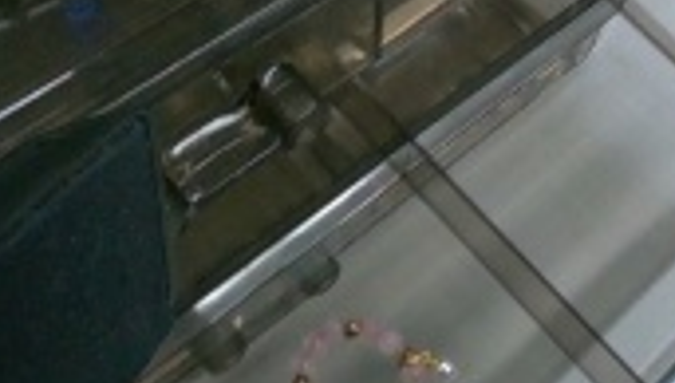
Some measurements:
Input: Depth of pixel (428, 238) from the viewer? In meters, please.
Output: 0.219 m
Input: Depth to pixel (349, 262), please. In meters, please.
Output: 0.218 m
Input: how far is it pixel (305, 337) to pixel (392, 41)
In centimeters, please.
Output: 8.5 cm
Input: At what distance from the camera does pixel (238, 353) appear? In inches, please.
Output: 7.8 in
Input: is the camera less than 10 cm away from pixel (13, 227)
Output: yep
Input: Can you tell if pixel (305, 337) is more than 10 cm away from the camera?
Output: yep
